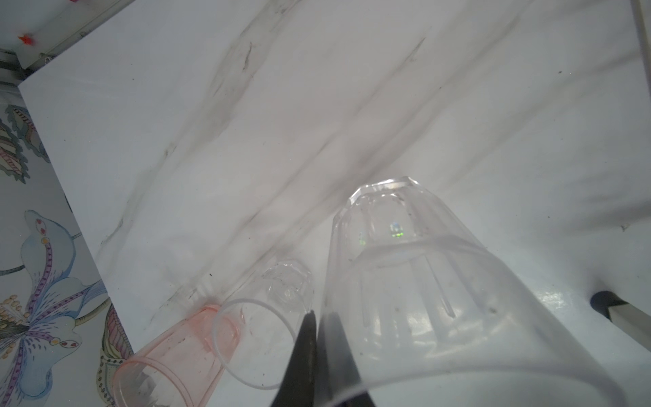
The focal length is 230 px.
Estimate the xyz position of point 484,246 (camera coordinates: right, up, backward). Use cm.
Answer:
(12.5, -3.5, -17.6)

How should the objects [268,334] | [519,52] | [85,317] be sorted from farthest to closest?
[85,317]
[268,334]
[519,52]

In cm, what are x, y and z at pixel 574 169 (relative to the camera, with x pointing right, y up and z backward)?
(17.2, 1.8, -15.5)

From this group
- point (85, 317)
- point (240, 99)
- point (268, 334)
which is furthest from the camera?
point (85, 317)

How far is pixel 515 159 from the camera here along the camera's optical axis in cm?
16.2

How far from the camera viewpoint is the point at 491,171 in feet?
0.546

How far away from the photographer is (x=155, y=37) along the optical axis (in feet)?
0.672

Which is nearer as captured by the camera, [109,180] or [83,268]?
[109,180]

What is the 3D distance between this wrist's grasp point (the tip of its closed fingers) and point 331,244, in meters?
0.110

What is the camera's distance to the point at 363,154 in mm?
184

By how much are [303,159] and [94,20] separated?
26.2 centimetres

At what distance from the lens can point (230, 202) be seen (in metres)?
0.219

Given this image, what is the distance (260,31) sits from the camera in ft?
0.604

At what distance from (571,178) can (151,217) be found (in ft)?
1.196

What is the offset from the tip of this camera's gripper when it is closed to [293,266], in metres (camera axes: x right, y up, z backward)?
(-0.026, -0.009, -0.121)

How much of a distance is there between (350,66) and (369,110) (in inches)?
1.35

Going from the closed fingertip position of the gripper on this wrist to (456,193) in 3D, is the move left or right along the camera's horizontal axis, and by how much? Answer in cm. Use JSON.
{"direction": "right", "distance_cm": 10.3}

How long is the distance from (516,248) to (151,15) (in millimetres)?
352

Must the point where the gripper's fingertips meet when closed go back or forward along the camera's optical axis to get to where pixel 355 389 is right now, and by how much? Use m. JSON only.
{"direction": "back", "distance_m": 0.034}

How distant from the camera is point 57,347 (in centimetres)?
27.2

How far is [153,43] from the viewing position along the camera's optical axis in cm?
20.6

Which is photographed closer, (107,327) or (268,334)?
(268,334)

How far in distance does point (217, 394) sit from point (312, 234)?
22.8cm

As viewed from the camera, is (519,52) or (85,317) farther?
(85,317)

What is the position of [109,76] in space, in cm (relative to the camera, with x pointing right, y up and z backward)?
(-20.7, 11.1, -22.3)

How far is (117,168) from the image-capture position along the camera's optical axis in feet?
0.789

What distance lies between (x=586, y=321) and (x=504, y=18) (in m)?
0.211
